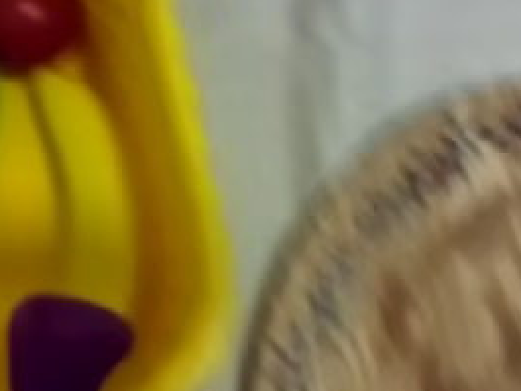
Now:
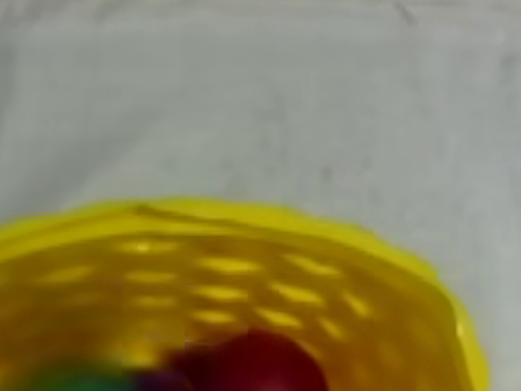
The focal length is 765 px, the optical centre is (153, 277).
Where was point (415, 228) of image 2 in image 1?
out of view
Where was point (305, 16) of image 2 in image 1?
out of view
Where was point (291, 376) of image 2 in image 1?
out of view
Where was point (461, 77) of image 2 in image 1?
out of view
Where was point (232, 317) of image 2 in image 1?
out of view
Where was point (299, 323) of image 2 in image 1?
out of view
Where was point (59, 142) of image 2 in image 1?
out of view
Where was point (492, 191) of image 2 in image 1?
out of view
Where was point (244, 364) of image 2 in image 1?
out of view
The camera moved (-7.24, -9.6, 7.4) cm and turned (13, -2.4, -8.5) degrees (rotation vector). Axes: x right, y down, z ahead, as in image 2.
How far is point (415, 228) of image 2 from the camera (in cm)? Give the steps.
In image 1: out of view, so can't triangulate
Depth by eye: about 34.6 cm
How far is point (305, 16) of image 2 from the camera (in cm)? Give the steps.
In image 1: out of view, so can't triangulate
Depth by eye: about 39.2 cm
